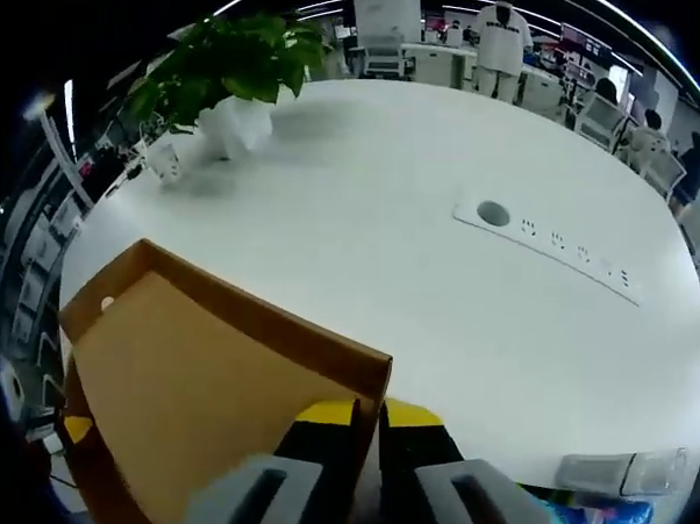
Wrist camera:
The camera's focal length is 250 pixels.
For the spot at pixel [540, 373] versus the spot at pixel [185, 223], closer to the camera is the spot at pixel [540, 373].
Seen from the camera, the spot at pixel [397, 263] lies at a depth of 22 cm.
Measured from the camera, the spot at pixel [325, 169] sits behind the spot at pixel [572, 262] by 14 cm.
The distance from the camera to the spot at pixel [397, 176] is 30 cm.
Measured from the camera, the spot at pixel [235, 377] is 15 cm away.
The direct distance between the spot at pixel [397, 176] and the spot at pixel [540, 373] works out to 28 cm.
